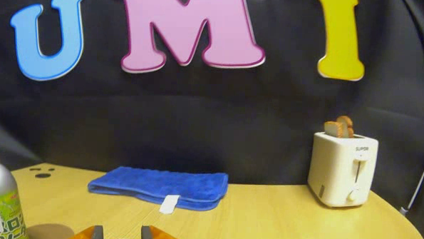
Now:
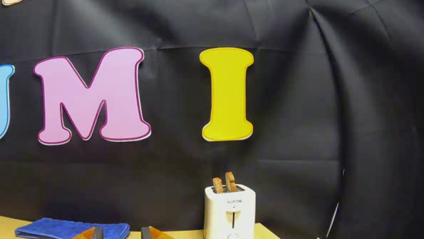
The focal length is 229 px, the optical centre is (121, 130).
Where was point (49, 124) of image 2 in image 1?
[136, 47]
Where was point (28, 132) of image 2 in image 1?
[108, 59]
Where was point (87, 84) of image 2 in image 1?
[183, 2]
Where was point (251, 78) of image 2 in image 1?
[359, 18]
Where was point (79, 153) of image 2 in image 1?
[174, 82]
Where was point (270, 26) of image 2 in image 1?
out of view
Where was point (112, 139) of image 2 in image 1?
[218, 65]
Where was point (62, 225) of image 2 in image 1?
[145, 176]
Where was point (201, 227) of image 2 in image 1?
[305, 181]
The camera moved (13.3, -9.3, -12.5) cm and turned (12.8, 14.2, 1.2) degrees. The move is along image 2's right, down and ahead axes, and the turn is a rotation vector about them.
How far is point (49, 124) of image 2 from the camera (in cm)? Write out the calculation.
In image 1: (136, 47)
Lens distortion: too large to triangulate
Estimated depth ≈ 76.8 cm
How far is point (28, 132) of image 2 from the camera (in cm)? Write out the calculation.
In image 1: (108, 59)
Lens distortion: too large to triangulate
Estimated depth ≈ 78.5 cm
